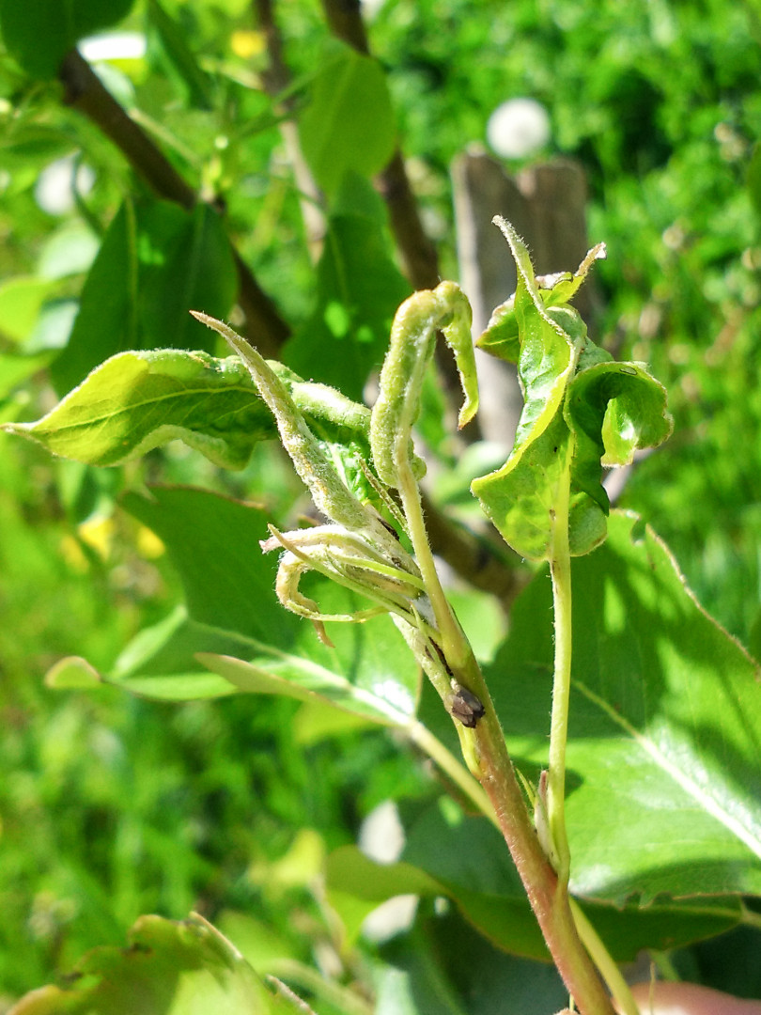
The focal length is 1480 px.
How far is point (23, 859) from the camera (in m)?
0.57
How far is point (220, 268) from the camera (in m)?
0.29
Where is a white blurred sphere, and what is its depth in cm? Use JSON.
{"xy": [519, 128], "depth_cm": 89.5}
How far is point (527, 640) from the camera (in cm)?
26.0
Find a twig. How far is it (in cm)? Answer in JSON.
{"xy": [163, 184], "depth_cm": 30.0}
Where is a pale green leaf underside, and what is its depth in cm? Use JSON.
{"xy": [505, 893], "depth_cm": 25.7}
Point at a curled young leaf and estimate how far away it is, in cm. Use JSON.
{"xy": [563, 416], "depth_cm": 19.3}
